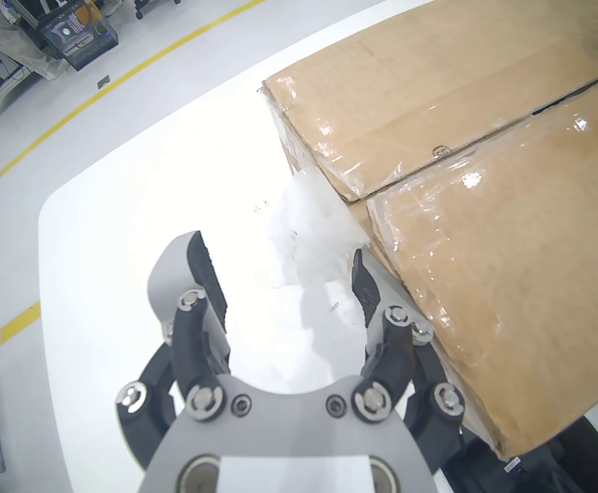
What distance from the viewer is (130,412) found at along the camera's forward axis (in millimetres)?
62

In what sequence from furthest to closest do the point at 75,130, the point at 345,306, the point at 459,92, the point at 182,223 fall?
the point at 75,130 → the point at 182,223 → the point at 345,306 → the point at 459,92

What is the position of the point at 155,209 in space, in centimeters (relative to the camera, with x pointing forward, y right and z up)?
(34.9, -21.7, 6.2)

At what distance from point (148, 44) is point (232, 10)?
0.694 metres

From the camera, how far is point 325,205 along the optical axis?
0.388 feet

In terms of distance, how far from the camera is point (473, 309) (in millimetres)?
88

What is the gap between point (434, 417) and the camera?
0.065 metres

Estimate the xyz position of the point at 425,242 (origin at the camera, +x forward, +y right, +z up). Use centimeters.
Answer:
(9.6, 5.9, 0.3)

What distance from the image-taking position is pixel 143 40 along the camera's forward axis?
161.9 centimetres

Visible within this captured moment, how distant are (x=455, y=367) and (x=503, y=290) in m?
0.038

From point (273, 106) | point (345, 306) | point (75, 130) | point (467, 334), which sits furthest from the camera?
point (75, 130)

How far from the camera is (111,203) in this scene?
37.1cm

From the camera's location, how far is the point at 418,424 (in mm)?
66

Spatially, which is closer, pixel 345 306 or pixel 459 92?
pixel 459 92

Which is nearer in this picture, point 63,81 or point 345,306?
point 345,306

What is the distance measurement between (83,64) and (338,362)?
2889 millimetres

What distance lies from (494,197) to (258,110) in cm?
37.3

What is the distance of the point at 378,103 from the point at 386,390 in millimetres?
146

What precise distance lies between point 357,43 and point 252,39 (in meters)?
1.735

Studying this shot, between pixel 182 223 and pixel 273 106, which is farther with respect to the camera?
pixel 182 223

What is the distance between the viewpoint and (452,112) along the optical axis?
119 millimetres

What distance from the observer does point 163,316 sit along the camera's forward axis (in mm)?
83

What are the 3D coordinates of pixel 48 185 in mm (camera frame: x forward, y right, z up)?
(1342, -1593, 414)
